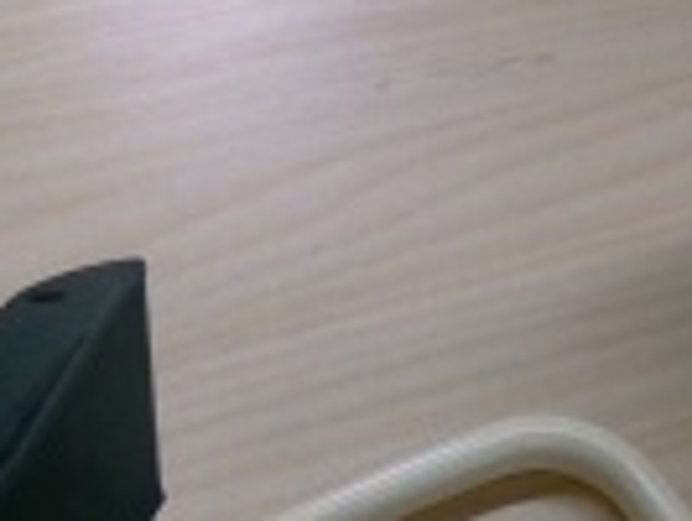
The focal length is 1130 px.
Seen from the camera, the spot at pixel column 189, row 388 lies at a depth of 10 inches.
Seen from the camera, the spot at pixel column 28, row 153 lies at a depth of 12 inches.
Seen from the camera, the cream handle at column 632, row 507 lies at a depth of 9 inches.
